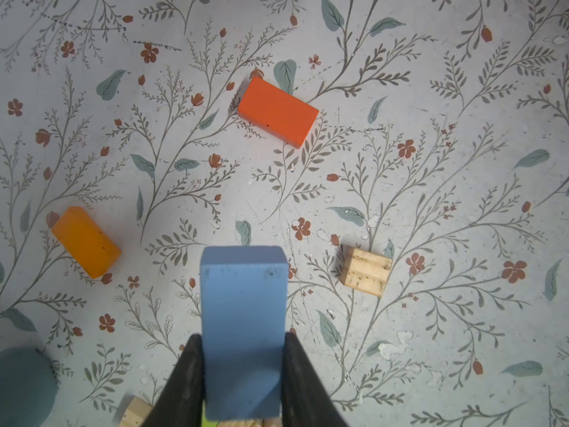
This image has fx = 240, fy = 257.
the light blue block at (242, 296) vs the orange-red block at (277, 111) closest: light blue block
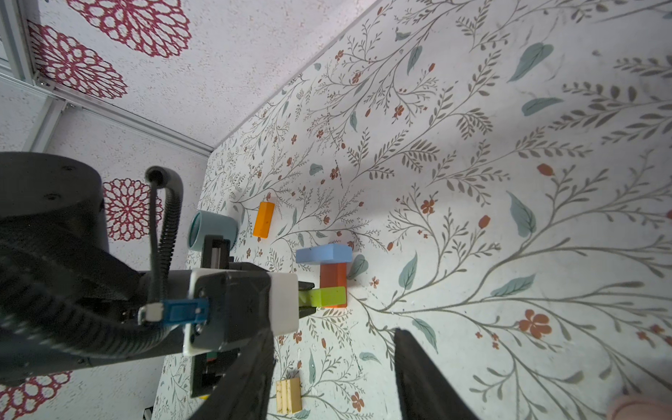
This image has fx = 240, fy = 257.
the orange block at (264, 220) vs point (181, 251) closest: orange block at (264, 220)
